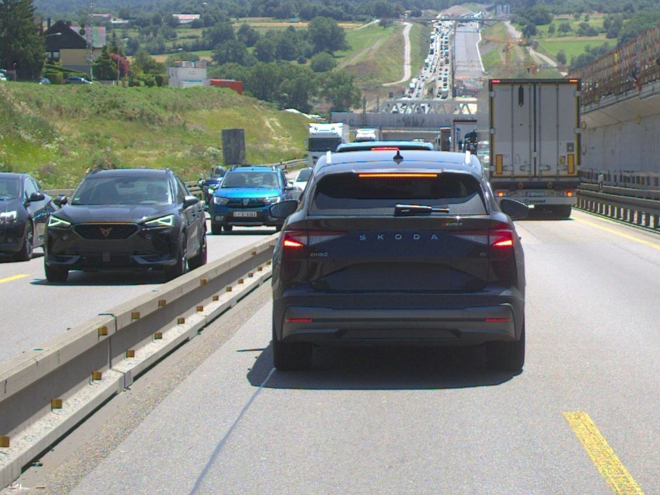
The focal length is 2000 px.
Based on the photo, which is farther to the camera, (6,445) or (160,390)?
(160,390)

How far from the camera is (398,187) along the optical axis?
13.7 m

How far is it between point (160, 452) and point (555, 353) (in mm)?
5849

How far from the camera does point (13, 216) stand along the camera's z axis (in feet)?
109

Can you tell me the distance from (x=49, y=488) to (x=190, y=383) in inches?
173

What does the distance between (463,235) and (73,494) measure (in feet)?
15.5

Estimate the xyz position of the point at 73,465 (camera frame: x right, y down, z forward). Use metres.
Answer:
(-1.32, 1.11, 10.36)

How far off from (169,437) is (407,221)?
2907 mm

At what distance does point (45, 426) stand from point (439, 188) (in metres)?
4.08

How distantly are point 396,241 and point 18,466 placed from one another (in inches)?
175

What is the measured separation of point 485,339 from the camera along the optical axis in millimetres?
13458

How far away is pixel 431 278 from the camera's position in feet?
44.0

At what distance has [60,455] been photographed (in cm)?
1057

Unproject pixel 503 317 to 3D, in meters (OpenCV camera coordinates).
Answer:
(1.16, 0.46, 13.34)

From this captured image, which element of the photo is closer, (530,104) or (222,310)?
(222,310)

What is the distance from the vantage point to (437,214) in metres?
13.3

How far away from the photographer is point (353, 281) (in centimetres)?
1351

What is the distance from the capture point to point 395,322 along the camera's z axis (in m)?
13.3

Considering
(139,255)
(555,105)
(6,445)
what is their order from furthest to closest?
(555,105)
(139,255)
(6,445)

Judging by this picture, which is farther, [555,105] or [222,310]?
[555,105]

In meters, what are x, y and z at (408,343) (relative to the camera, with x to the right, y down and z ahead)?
(0.53, 0.65, 13.53)

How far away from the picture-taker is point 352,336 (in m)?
13.4

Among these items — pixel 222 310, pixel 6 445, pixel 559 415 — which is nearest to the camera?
pixel 6 445
